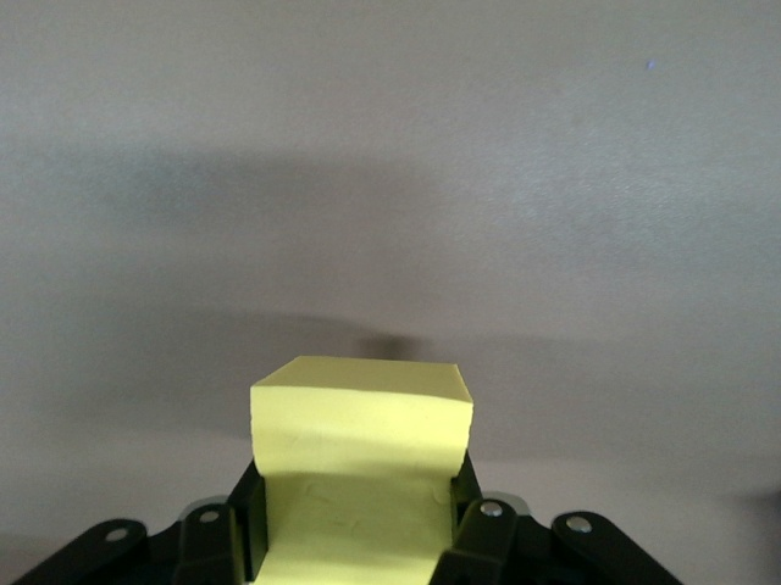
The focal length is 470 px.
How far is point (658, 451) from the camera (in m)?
0.233
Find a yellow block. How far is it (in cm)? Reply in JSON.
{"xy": [359, 439], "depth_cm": 13.1}
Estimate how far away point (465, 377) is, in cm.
22.7
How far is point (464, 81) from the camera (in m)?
0.198
